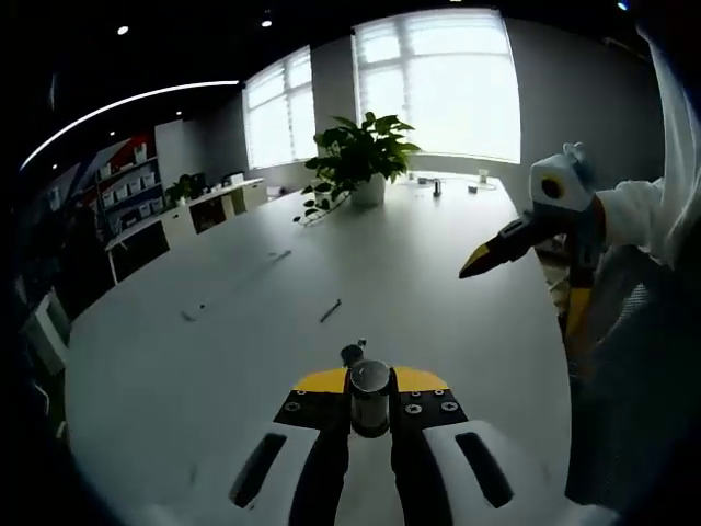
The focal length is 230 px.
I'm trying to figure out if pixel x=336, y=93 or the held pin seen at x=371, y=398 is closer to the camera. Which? the held pin seen at x=371, y=398
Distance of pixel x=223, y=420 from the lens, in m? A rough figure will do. approximately 0.18 meters
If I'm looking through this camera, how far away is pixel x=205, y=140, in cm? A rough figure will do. approximately 364 centimeters
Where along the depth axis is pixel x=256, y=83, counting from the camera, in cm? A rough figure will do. approximately 269 centimeters
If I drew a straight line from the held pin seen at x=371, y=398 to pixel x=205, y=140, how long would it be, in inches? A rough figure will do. approximately 227 inches
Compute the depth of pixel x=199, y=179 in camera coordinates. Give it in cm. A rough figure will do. approximately 272 centimeters
